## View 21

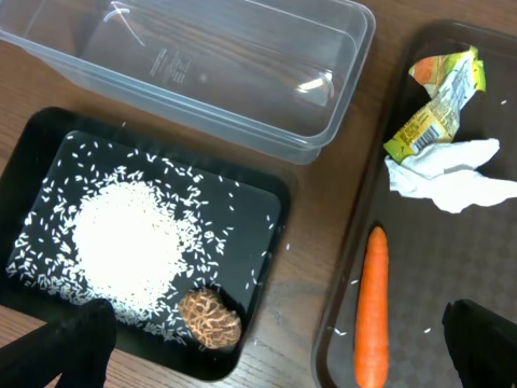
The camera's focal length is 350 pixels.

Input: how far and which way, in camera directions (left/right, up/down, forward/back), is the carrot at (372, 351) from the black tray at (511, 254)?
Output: left: 0.144 m / down: 0.077 m / back: 0.036 m
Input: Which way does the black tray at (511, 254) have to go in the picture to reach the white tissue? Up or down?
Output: up
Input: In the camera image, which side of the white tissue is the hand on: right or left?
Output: left
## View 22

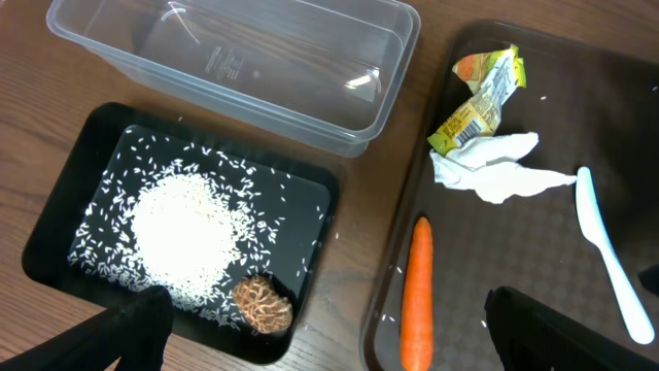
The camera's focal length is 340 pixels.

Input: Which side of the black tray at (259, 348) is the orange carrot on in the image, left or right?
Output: right
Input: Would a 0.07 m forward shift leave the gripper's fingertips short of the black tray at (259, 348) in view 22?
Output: yes
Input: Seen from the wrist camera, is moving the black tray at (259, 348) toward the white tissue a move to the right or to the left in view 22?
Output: right
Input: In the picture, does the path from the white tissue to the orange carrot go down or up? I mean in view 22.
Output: down
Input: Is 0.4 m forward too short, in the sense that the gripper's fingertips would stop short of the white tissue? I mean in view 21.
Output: no
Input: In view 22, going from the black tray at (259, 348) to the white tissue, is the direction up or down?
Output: up
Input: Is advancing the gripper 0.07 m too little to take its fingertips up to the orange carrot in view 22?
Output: yes
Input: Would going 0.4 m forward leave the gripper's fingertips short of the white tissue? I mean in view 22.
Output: no
